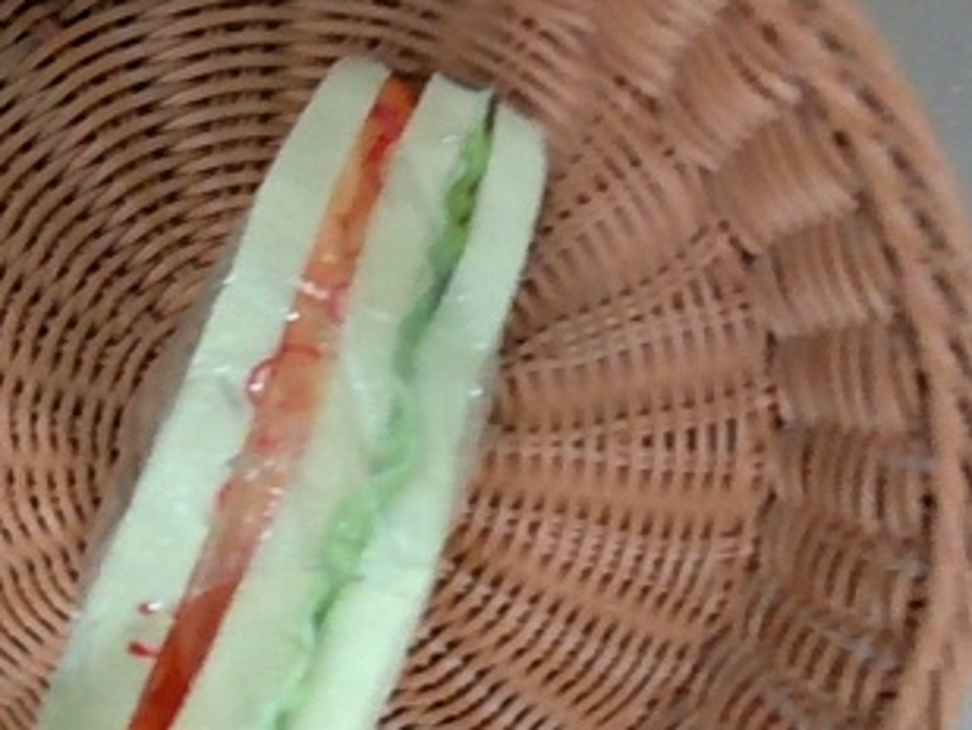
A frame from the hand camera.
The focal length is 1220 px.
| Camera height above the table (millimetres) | 277 |
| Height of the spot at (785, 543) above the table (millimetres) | 18 |
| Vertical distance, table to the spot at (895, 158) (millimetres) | 51 |
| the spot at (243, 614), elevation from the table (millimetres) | 105 |
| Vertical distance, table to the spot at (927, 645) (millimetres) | 55 |
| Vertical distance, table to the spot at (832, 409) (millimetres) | 28 |
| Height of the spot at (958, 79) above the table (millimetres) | 0 |
